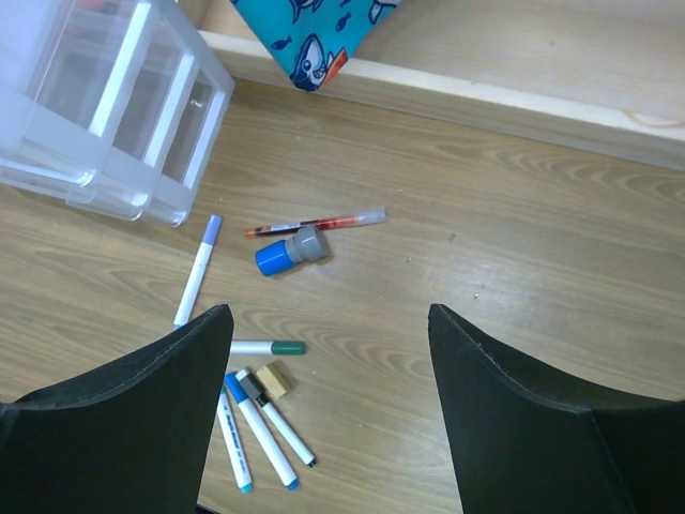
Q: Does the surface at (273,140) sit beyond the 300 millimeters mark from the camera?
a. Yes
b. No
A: a. Yes
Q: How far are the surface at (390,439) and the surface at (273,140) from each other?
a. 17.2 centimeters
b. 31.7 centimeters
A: b. 31.7 centimeters
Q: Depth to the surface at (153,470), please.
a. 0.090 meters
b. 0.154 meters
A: a. 0.090 meters
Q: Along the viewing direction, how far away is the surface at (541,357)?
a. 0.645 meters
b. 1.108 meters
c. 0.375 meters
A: c. 0.375 meters
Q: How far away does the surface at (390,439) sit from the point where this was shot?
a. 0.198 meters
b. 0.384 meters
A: b. 0.384 meters
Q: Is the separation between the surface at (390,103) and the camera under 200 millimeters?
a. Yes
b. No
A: b. No
